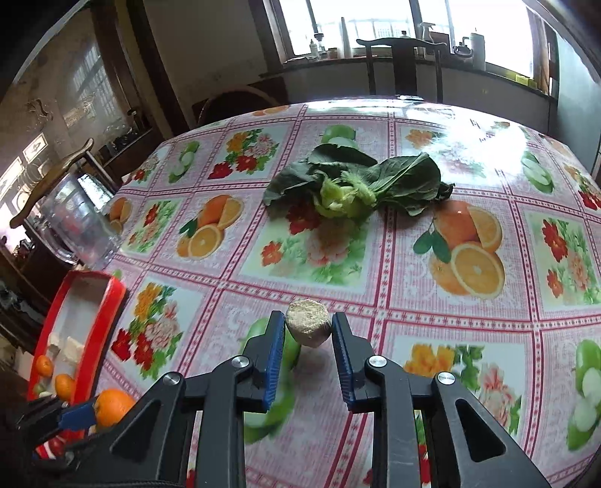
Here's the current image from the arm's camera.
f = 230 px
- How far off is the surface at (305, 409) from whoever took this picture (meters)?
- 0.112 meters, roughly.
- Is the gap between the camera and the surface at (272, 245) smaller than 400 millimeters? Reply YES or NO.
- YES
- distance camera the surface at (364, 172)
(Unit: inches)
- 8.1 inches from the camera.
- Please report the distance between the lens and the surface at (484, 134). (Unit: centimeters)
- It's 19.9 centimeters away.
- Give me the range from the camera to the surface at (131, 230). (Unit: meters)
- Maybe 0.291 meters.
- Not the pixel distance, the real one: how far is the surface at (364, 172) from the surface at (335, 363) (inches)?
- 6.7 inches
